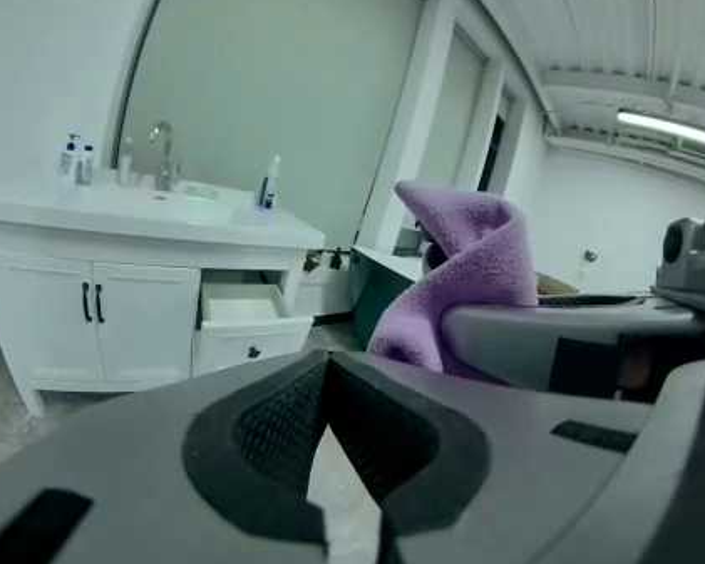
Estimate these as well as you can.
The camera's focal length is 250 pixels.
Going by depth from the camera, is the spot at pixel x=263, y=49 the nearer one relative to the spot at pixel x=541, y=96? True or false?

True

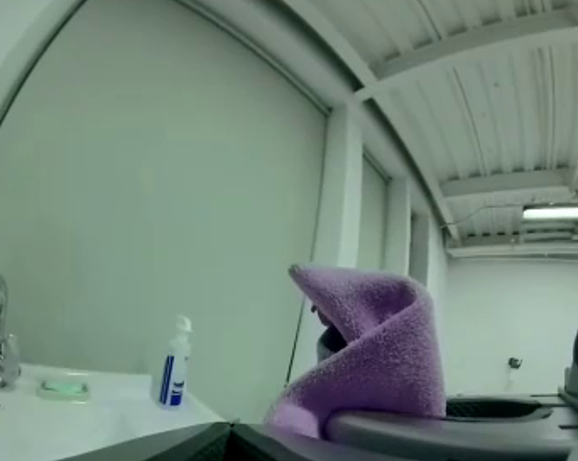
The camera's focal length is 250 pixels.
Going by depth from the camera, is the spot at pixel x=191, y=232 the nearer one relative to the spot at pixel x=392, y=394? True or false?

False

